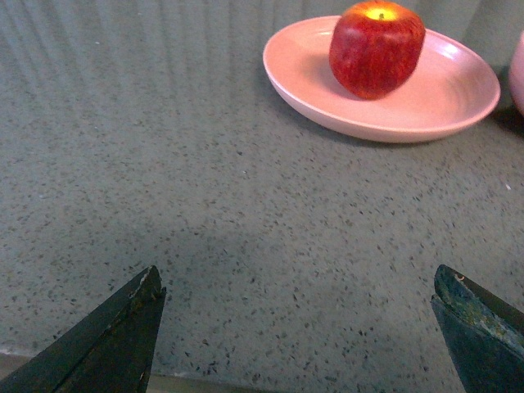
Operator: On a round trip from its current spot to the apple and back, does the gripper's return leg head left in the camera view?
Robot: yes
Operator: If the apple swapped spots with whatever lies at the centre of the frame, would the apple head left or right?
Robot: left
